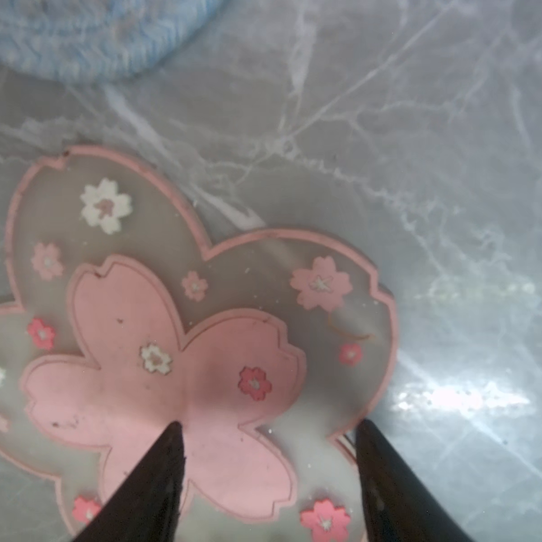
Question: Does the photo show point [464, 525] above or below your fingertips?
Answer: Below

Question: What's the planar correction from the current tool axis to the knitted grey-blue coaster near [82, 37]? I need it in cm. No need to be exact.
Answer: Left 4 centimetres; up 10 centimetres

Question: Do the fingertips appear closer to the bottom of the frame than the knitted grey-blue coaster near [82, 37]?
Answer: Yes

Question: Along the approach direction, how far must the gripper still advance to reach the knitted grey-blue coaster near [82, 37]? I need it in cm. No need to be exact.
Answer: 3 centimetres

